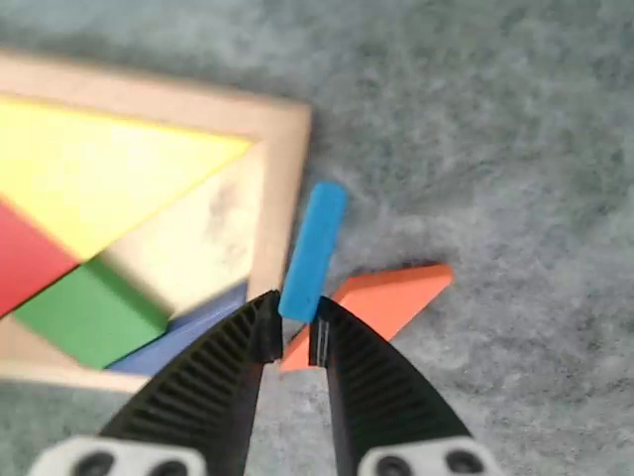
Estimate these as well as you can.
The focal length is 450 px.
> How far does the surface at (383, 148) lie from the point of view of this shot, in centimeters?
12.8
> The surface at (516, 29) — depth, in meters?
0.112
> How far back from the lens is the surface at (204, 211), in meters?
0.138
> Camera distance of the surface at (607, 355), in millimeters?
178
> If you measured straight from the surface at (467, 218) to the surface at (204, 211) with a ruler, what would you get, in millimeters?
82
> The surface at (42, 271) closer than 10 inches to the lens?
yes
